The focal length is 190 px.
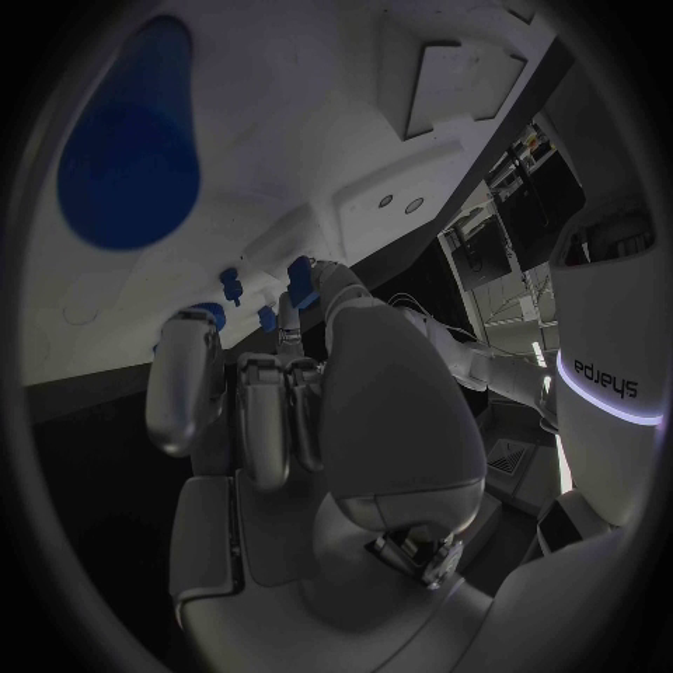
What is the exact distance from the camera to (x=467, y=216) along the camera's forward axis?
1.165m

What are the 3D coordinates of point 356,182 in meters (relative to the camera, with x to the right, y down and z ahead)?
(0.016, -0.082, 0.110)

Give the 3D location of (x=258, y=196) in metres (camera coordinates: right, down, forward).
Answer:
(-0.038, -0.057, 0.082)

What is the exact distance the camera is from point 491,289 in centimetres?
222.0

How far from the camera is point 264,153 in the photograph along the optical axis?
0.062 m

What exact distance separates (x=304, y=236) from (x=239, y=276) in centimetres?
6.0

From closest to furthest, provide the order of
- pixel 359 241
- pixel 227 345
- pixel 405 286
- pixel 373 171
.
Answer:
pixel 373 171, pixel 359 241, pixel 227 345, pixel 405 286

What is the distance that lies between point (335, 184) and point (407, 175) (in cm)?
5.6

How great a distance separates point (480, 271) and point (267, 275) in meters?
1.646

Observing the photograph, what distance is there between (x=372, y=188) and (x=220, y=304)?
5.91 inches

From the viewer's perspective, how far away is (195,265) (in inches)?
3.72

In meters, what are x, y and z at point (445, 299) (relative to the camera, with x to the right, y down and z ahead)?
(0.832, -0.214, 1.232)

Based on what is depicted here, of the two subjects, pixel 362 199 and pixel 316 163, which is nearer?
pixel 316 163

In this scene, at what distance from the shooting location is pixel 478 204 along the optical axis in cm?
96.8

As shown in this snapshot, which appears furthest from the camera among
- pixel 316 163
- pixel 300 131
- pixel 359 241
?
pixel 359 241

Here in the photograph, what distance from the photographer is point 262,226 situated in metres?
0.104

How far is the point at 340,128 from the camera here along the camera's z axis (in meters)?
0.067

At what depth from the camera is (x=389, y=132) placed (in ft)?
0.255

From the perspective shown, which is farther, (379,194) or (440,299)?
(440,299)

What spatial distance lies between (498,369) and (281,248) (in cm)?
59.4

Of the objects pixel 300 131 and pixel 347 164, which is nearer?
pixel 300 131

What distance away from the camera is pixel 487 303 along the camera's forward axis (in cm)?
234.5
